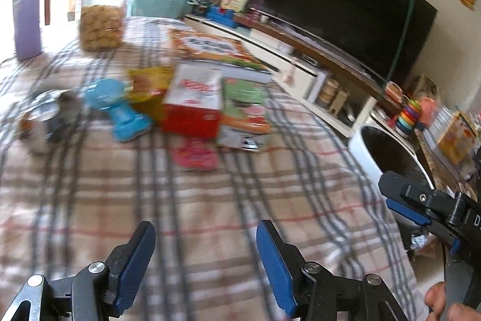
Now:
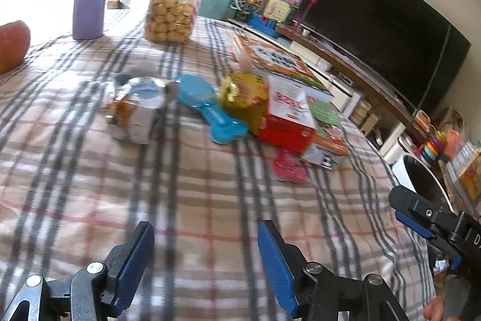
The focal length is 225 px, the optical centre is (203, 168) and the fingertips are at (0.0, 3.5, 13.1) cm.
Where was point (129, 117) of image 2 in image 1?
[30, 131]
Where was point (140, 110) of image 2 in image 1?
[36, 123]
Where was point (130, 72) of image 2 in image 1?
[41, 87]
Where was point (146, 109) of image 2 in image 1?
[39, 122]
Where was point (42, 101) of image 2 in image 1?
out of view
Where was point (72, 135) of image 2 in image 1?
out of view
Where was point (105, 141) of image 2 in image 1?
[22, 155]
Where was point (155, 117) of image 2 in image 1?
[51, 127]
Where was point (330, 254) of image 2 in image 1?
[246, 246]
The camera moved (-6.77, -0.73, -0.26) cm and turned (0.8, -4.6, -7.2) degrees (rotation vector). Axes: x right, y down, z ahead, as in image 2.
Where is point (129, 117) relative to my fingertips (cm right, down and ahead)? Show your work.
Same point in image 1: (30, 131)
Lens distortion: too large to triangulate
Depth by eye ≈ 15.1 cm
Right of the camera ≈ -5.3 cm
Down from the camera ≈ -3.6 cm
From the fingertips = (right, down, depth) − fingertips = (-5.3, -3.6, 15.1) − (0.0, 3.5, 13.1) = (-5.3, -7.1, 2.0) cm
If I closed now, would that point be between the fingertips? no
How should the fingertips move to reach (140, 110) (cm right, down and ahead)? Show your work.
Same point in image 1: (36, 123)
Lens distortion: too large to triangulate
Depth by eye ≈ 14.9 cm
Right of the camera ≈ -4.4 cm
Down from the camera ≈ -4.0 cm
From the fingertips = (right, down, depth) − fingertips = (-4.4, -4.0, 14.9) − (0.0, 3.5, 13.1) = (-4.4, -7.5, 1.8) cm
If I closed now, would that point be between the fingertips? no
